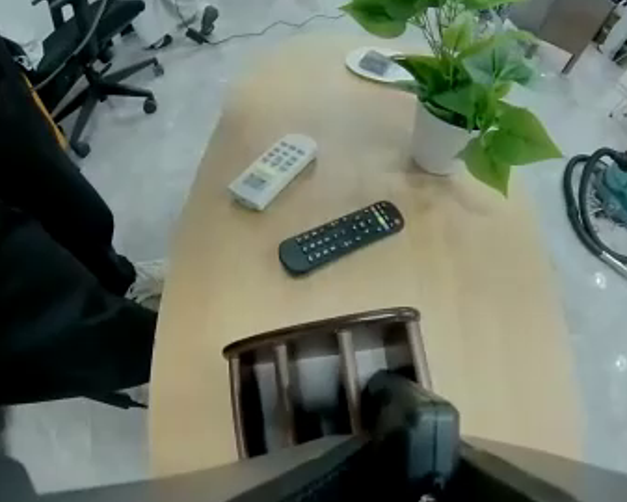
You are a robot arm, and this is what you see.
depth check: point (x=540, y=240) vs point (x=560, y=134), which is farther
Answer:
point (x=560, y=134)
What depth does the camera see point (x=503, y=142) at? Report lengths in millimeters. No need to be exact. Digits only.
Answer:
252
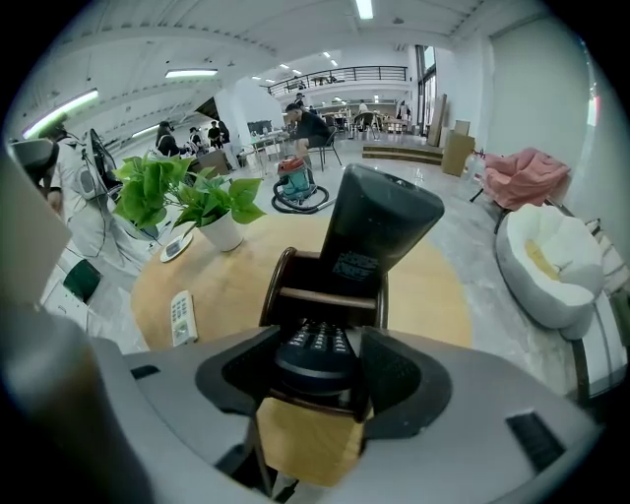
depth check: point (x=251, y=272) vs point (x=393, y=316), which is farther
Answer:
point (x=251, y=272)
What depth does the camera see point (x=336, y=190) at? Report lengths in millimeters. No need to be exact. Digits only.
Answer:
1604
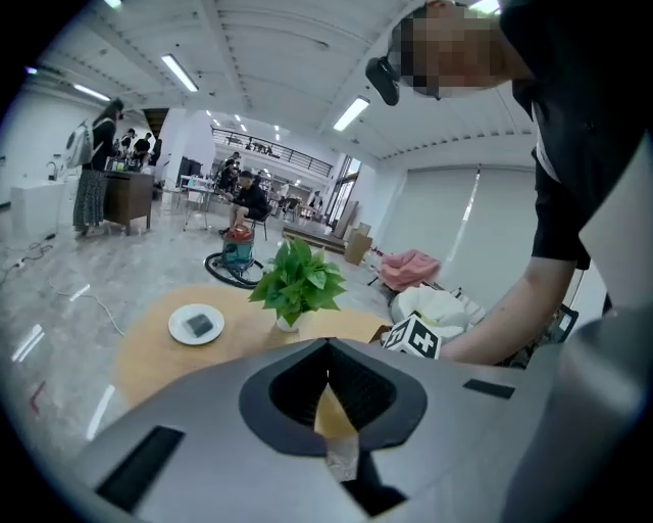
depth check: point (x=192, y=243) vs point (x=193, y=172), which is farther
Answer:
point (x=193, y=172)
What depth does the camera see point (x=395, y=192) at? Report lengths in millimeters. No need to be exact. Digits only.
Answer:
3140
